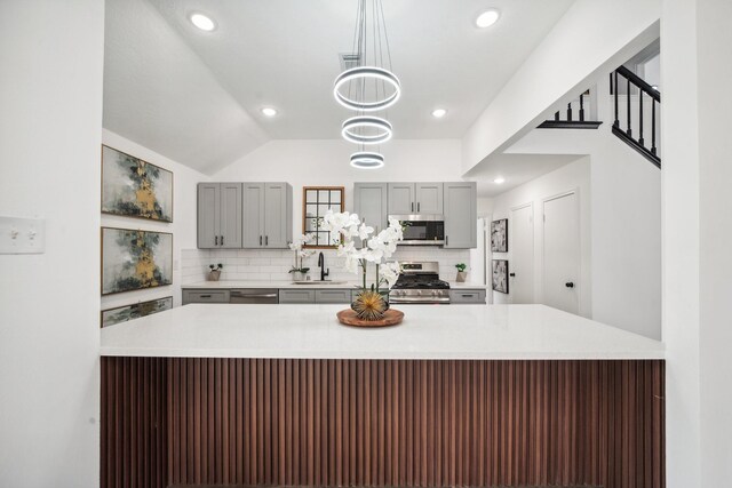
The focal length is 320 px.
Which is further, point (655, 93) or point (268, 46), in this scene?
point (655, 93)

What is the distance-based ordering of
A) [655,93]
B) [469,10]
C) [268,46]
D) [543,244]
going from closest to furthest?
[469,10]
[268,46]
[655,93]
[543,244]

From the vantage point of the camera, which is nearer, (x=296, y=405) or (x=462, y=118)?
(x=296, y=405)

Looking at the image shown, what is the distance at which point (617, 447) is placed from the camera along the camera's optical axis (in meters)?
1.53

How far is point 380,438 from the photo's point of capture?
5.35 feet

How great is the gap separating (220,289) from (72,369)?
2835 mm

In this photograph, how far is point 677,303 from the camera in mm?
1230

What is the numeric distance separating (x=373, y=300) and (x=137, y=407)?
120cm

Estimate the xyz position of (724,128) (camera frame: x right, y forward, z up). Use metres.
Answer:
(1.28, 1.15, 0.41)

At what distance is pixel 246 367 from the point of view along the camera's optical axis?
1.63 meters

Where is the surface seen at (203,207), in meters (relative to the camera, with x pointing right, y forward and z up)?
(-2.18, 4.31, 0.49)

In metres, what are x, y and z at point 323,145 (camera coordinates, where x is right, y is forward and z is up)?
(-0.62, 4.66, 1.42)

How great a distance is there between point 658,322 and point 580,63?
2.71 m

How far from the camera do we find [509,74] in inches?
111

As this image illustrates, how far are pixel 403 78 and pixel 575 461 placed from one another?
3.02 m

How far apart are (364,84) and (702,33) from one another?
2.29m

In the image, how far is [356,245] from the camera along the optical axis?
427cm

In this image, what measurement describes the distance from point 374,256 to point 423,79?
2.14m

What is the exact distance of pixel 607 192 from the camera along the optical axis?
328cm

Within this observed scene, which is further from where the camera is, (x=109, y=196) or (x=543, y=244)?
(x=543, y=244)

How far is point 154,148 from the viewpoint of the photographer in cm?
342

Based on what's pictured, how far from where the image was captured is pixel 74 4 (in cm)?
116

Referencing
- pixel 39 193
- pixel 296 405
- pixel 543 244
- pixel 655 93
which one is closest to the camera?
pixel 39 193
